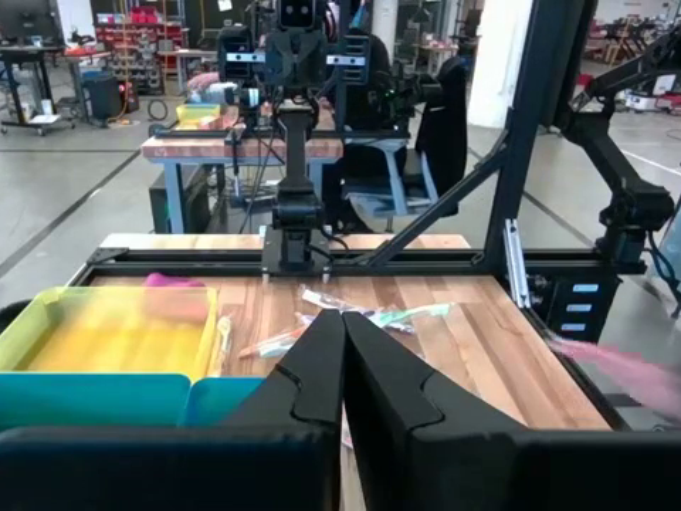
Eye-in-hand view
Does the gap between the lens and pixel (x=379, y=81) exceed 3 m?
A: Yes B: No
B
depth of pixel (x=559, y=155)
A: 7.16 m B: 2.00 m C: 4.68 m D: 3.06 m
C
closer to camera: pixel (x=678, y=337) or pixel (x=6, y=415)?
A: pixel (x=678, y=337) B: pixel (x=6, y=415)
B
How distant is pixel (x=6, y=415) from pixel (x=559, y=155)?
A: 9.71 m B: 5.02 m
B
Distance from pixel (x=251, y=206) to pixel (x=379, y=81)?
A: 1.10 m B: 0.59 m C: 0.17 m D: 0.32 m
A
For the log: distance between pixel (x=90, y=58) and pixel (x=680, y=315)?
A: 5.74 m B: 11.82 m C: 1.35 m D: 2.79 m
A
